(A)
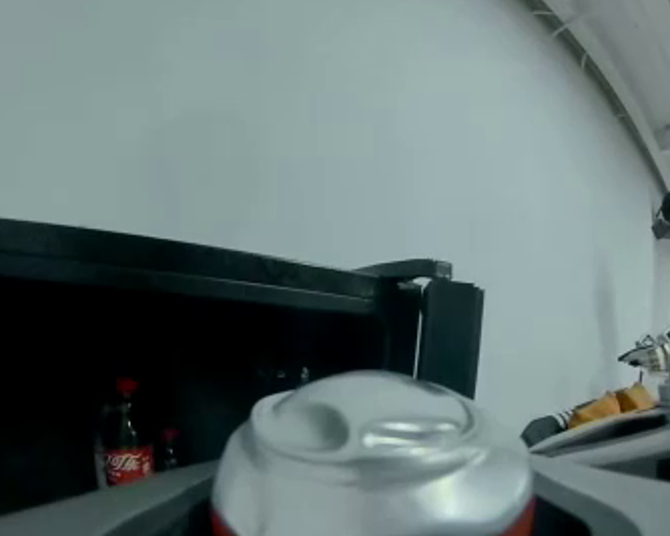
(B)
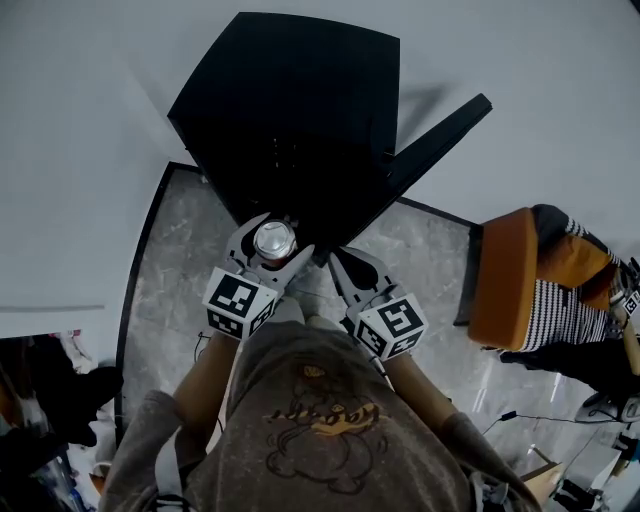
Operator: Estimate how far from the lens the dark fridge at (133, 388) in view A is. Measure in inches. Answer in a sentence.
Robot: Looking through the camera, the dark fridge at (133, 388) in view A is about 12.5 in away.
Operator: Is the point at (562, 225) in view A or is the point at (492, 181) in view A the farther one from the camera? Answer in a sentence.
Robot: Between the point at (492, 181) in view A and the point at (562, 225) in view A, the one that lies farther from the camera is the point at (562, 225) in view A.
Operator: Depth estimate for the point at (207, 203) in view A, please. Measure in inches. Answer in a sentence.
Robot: By my estimate, the point at (207, 203) in view A is 21.6 in from the camera.
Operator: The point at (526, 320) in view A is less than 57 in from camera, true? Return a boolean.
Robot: True
